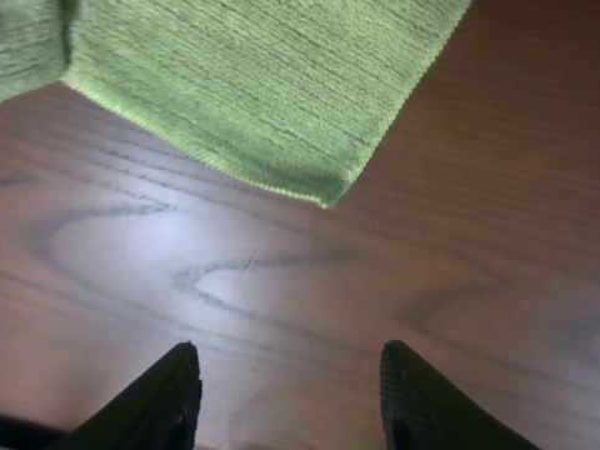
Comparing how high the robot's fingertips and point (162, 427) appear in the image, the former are higher.
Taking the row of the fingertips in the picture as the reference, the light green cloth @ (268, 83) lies above it.
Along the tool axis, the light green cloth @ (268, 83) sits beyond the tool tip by 0.139 meters.
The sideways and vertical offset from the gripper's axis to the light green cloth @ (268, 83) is 0.009 meters left and 0.051 meters up.
